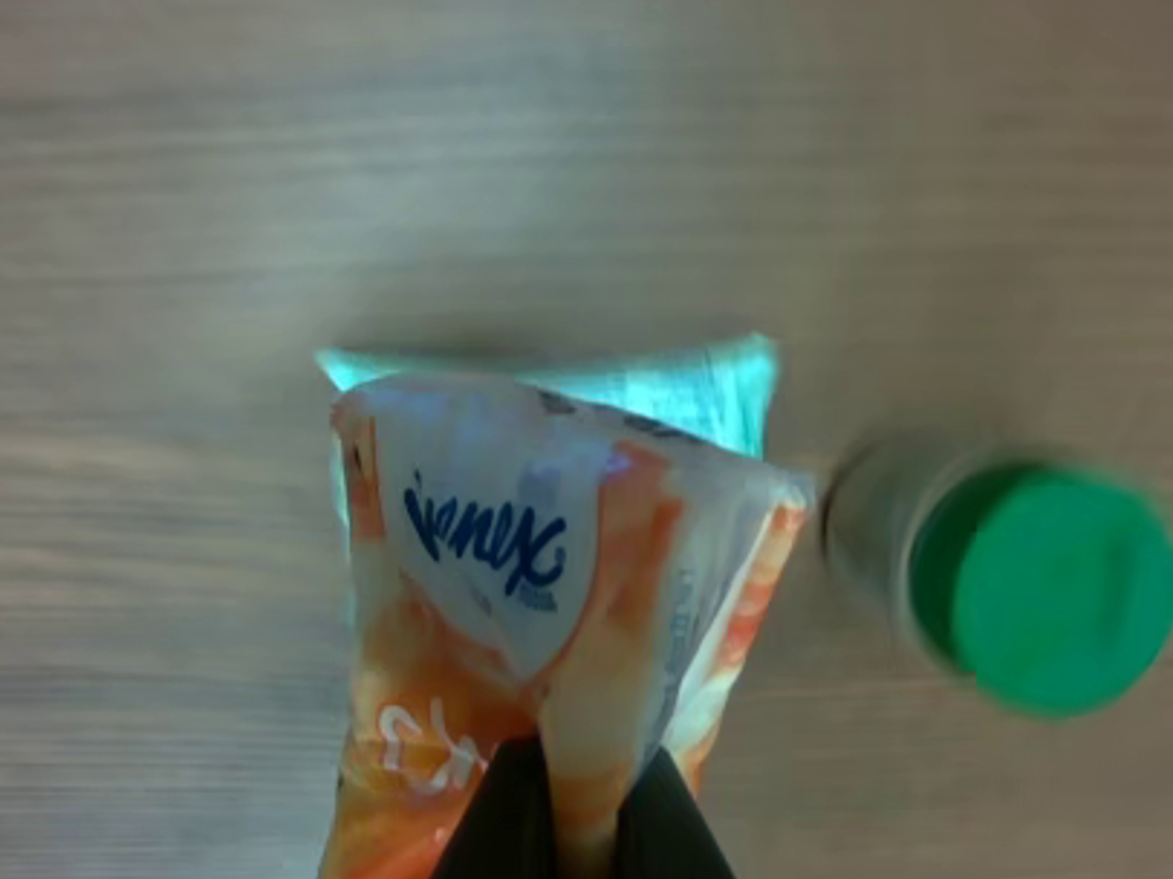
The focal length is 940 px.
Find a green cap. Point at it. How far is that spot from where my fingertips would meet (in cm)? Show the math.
Where the fingertips would meet: pixel (596, 791), depth ~ 9.5 cm
Green cap: pixel (1047, 576), depth ~ 23.7 cm
Forward = object depth - fingertip depth = 23.7 - 9.5 = 14.2 cm
Right of the fingertips ~ 11.4 cm
Down from the fingertips ~ -0.2 cm
Distance = sqrt(forward**2 + right**2 + down**2) = sqrt(14.2**2 + 11.4**2 + (-0.2)**2) = 18.2 cm
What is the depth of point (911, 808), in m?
0.338
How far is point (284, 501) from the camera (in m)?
0.286
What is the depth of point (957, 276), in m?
0.309
